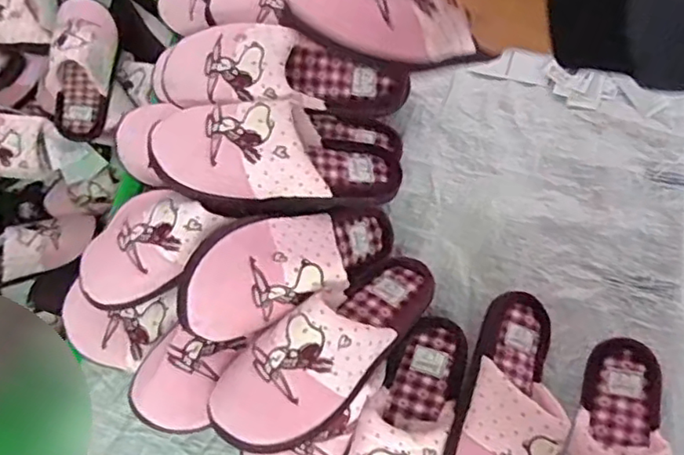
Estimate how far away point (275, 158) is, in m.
0.551
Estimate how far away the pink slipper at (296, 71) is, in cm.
61.7
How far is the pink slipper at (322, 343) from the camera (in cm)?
55.6
